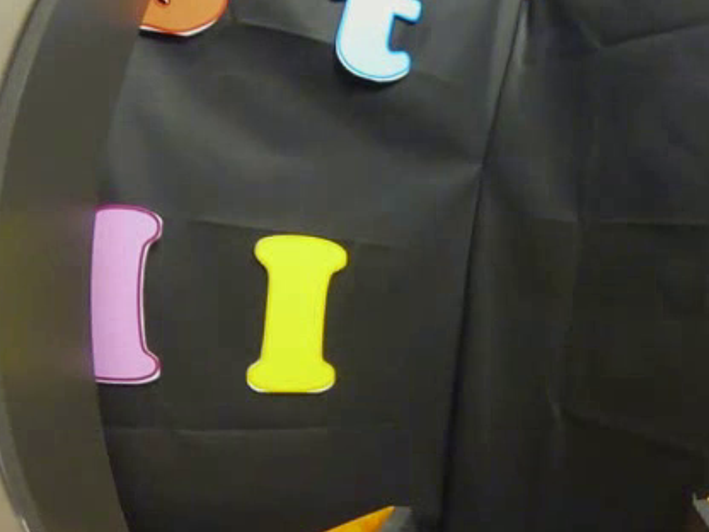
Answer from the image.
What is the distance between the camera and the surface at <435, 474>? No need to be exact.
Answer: 105 cm
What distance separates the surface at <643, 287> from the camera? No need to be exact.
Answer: 69 cm
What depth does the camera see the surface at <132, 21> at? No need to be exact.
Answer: 51 cm
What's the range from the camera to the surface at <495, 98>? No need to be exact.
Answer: 103 cm
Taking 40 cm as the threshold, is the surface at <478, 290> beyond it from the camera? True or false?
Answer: True
